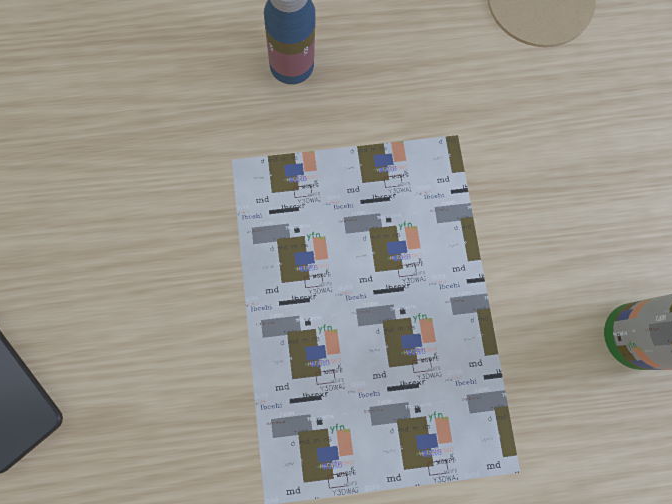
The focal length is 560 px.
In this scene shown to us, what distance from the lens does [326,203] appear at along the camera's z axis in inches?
19.99

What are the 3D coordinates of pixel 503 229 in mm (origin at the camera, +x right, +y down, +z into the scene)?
(149, -20, 512)

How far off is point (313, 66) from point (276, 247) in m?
0.177

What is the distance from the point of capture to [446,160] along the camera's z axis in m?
0.522

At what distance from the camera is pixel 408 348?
48.5 centimetres

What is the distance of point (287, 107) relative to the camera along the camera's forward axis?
1.723ft

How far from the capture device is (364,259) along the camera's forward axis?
0.499 meters

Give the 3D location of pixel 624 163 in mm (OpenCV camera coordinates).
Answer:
(264, -81, 531)

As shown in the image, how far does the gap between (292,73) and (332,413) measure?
0.301m

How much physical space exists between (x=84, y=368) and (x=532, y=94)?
47.3cm

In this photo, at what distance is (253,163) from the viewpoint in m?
0.512

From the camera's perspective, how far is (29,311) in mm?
474

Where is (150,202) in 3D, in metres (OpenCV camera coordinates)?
(-0.167, -0.044, 0.499)

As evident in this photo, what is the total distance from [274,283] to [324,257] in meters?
0.050

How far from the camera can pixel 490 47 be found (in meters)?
0.549

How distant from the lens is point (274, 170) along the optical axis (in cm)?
51.2
